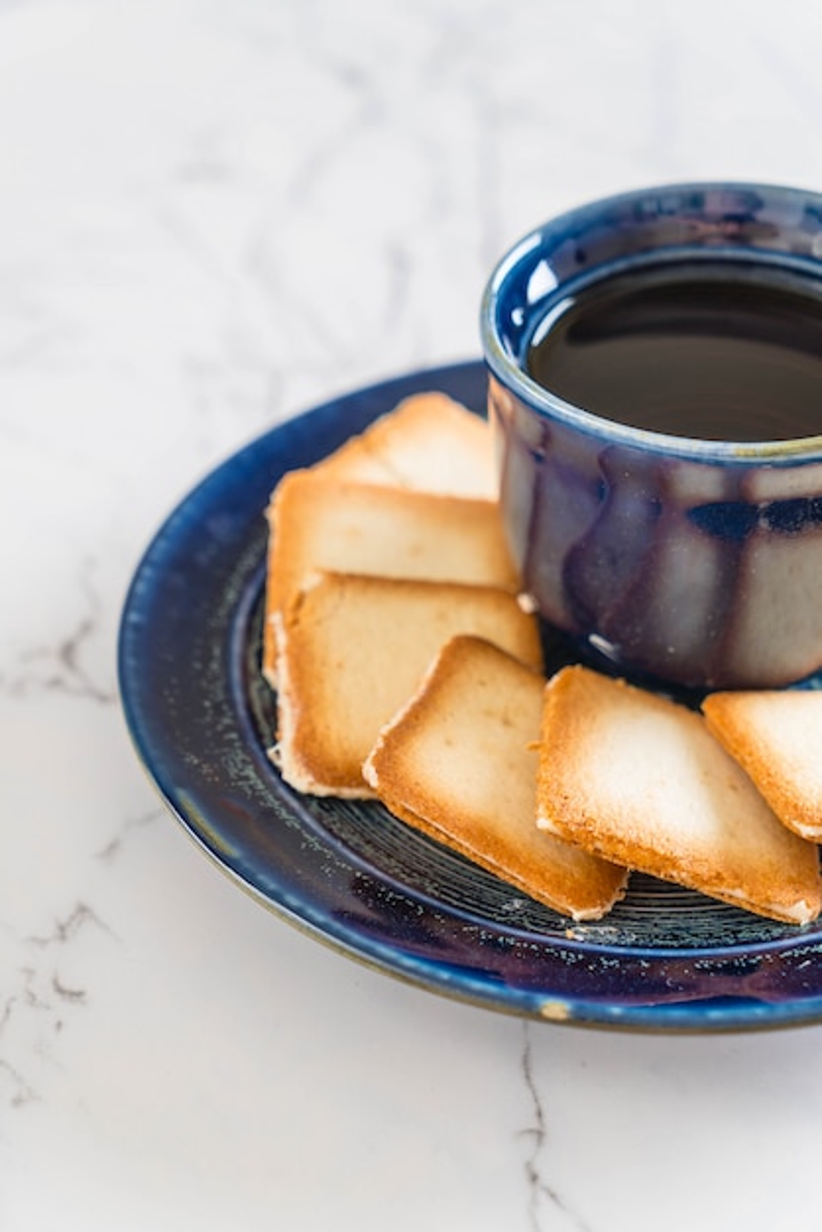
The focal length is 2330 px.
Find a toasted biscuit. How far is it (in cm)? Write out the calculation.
Location: (484, 778)
Edge pixels: (423, 679), (573, 918)
Apparent span = √((573 - 423)² + (918 - 679)²) = 282 px
Real span ≈ 4.9 cm
Distance from the camera = focal length · real span / apparent span = 2330 · 4.9 / 282 = 40.5 cm
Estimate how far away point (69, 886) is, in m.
0.429
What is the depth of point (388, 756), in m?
0.407
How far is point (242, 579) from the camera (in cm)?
46.6
